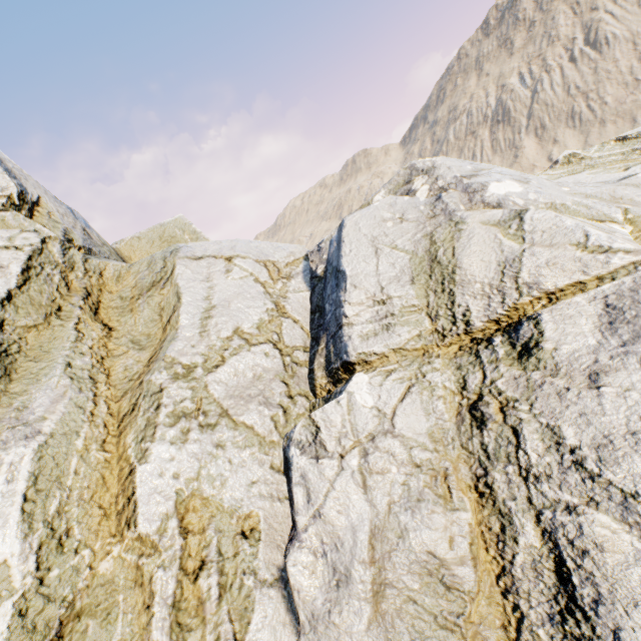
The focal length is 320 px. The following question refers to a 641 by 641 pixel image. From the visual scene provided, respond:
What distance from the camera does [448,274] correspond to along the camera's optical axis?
4.80m

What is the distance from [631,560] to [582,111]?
203ft

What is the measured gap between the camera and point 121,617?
3424mm

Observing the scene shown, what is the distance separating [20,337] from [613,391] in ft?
25.2

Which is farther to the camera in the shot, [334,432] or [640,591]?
[334,432]

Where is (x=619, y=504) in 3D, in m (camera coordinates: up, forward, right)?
(-1.56, 2.73, 2.54)

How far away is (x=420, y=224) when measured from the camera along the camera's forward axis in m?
5.53

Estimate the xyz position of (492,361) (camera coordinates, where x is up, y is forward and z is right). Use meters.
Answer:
(-0.49, 3.90, 2.09)

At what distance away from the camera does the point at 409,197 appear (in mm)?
5852

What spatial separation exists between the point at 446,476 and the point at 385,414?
968mm

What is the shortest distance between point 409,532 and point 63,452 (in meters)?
4.23

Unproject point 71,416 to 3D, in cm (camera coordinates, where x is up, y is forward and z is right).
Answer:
(-130, 434, -337)

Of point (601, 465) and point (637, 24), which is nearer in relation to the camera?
point (601, 465)

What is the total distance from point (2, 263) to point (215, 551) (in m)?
5.58

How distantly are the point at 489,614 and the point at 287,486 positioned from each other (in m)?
2.60

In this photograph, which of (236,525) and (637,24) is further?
(637,24)

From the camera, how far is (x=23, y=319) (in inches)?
200

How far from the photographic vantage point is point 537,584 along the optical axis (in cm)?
289

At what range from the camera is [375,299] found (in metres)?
5.08

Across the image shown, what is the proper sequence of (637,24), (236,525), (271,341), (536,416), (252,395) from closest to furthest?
(536,416) < (236,525) < (252,395) < (271,341) < (637,24)

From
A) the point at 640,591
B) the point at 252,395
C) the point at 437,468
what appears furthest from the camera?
the point at 252,395

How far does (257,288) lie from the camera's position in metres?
7.00

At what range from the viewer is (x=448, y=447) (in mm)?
3814
